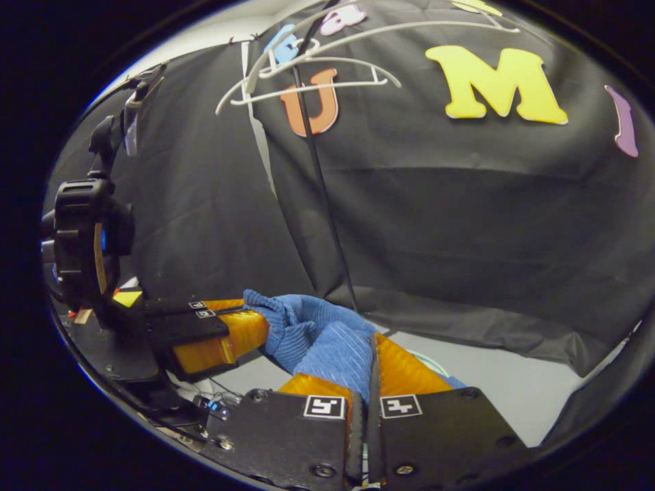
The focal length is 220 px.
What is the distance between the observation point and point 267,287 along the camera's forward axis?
107.9 centimetres

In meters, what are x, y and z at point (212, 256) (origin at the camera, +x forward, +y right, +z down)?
(0.991, -0.585, 0.055)

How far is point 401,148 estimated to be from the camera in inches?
21.66

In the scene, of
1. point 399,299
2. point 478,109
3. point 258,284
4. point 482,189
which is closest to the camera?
point 478,109

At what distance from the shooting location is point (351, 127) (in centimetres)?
61.6

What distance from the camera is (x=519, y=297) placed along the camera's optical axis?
518 millimetres

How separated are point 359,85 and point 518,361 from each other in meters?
1.356

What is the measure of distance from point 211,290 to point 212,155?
74.1 centimetres

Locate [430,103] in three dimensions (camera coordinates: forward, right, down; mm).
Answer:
(419, 251, -439)

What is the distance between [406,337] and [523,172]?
86.1 centimetres

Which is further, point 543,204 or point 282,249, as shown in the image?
point 282,249

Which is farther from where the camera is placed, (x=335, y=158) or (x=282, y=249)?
(x=282, y=249)

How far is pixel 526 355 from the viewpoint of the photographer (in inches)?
20.76

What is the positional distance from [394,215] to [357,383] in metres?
0.668

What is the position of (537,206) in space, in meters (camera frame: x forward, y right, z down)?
(0.363, 0.540, -0.127)

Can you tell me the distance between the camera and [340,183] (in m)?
0.760

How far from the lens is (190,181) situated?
2.941ft

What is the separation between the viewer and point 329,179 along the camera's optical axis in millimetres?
781

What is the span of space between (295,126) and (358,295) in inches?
35.62

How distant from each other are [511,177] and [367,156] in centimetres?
43.9

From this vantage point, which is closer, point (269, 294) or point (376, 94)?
point (376, 94)

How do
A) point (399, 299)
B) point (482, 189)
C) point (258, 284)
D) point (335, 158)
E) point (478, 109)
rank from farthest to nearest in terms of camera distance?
point (258, 284) → point (399, 299) → point (335, 158) → point (482, 189) → point (478, 109)

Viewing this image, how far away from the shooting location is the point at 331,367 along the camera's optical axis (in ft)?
0.306
